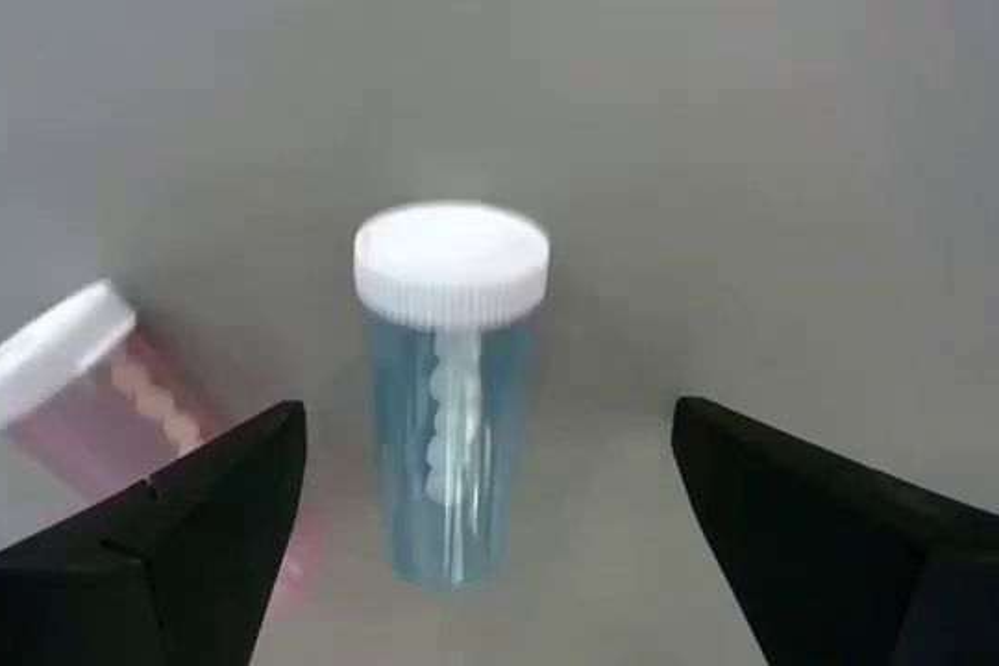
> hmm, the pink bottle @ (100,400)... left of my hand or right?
left
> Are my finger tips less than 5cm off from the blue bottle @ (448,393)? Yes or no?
Yes.
